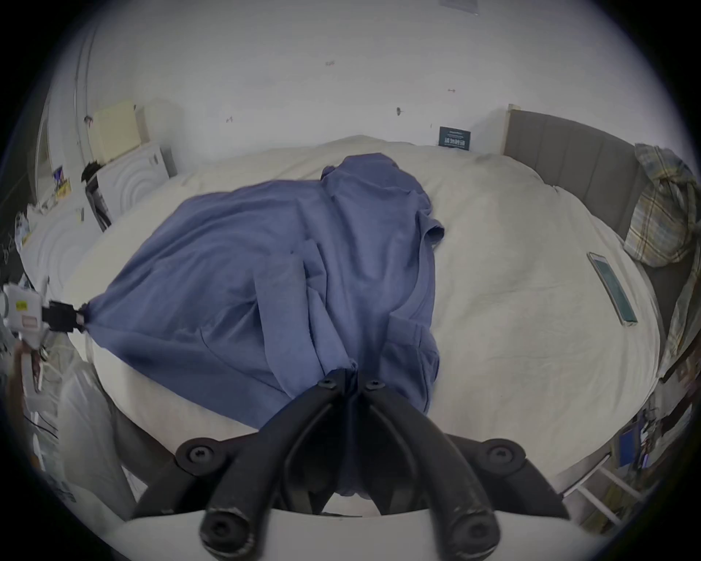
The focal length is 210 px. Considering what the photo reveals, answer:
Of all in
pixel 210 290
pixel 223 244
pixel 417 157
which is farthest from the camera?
pixel 417 157

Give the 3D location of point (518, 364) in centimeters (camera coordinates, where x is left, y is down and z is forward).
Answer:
(-14.7, 7.3, 13.3)

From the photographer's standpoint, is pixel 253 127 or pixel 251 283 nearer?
pixel 251 283

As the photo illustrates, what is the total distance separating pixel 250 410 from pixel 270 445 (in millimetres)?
90

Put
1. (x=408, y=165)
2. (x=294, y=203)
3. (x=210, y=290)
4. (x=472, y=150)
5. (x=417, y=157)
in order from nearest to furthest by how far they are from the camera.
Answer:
(x=210, y=290), (x=294, y=203), (x=408, y=165), (x=417, y=157), (x=472, y=150)

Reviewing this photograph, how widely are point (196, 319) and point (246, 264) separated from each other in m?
0.084

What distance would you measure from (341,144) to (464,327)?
2.885 feet

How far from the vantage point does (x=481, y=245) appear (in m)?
0.240

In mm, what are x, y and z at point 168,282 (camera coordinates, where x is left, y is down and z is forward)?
(235, 2, 201)

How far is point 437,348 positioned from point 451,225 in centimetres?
19.7

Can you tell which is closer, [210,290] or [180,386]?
[180,386]

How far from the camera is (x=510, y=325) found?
0.158 metres

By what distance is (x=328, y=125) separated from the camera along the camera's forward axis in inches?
35.59

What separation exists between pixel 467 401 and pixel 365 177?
346mm

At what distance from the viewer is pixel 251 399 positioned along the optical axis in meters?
0.121

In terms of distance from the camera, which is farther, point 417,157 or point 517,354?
point 417,157

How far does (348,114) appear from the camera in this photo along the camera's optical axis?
2.789ft

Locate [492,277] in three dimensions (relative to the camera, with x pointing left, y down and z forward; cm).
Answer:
(-16.2, -0.3, 20.1)

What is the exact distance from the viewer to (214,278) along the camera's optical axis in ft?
0.677

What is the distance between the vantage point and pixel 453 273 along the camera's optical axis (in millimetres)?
210

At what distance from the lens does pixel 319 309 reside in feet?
0.533

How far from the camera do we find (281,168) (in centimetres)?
53.6

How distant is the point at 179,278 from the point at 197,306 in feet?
0.229
